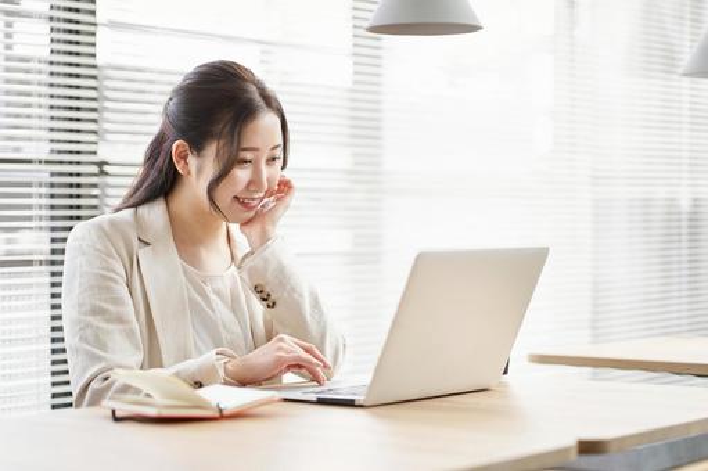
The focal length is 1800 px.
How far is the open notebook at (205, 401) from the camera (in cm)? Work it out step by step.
Edges: (105, 400), (279, 400)
Physical span: about 27.3 cm
Span in pixels = 279 - 105 = 174 px
Depth = focal length * physical span / span in pixels = 1800 * 27.3 / 174 = 282.4 cm
